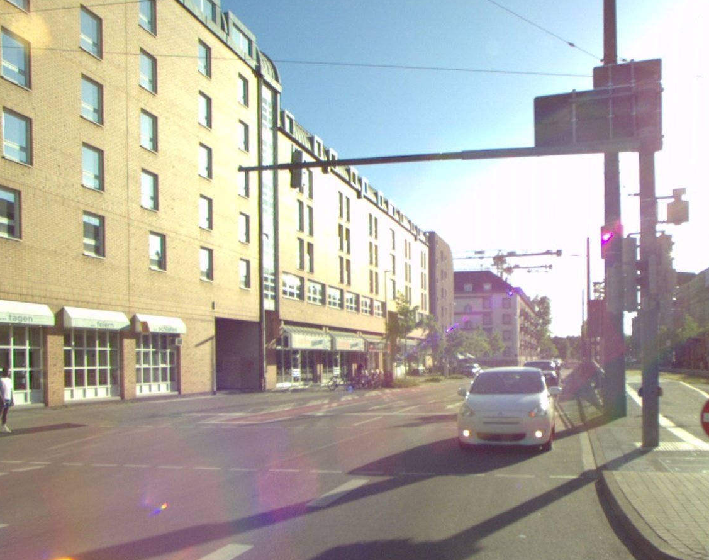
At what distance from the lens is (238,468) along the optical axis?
9678mm

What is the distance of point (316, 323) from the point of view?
1735 inches

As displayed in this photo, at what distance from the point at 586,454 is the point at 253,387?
29.3 meters

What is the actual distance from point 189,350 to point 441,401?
13608mm

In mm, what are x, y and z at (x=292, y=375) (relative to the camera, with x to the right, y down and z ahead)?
(-4496, 7070, 41802)

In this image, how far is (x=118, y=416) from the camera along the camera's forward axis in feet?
65.4

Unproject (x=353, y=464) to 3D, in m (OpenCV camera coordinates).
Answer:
(-0.01, 3.23, 9.71)

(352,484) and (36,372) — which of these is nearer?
(352,484)

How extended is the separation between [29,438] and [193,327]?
14.8 meters

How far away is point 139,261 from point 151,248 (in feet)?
3.15

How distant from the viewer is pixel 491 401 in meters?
10.4

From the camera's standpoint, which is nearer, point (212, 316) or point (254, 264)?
point (212, 316)

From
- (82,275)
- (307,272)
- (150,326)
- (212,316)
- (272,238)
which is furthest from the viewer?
(307,272)

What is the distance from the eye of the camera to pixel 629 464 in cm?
822

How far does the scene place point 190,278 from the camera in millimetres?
30017

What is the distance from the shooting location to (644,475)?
24.1 ft

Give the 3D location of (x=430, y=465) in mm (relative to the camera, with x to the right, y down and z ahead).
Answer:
(1224, 2982, 8839)

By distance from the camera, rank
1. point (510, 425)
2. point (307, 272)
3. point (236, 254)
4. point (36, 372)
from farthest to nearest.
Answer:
point (307, 272), point (236, 254), point (36, 372), point (510, 425)

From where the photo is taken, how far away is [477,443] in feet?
33.3

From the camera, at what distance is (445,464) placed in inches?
350

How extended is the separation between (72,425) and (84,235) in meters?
9.01

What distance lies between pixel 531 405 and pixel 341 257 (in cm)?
4024

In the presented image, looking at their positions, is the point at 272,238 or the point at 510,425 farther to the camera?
the point at 272,238
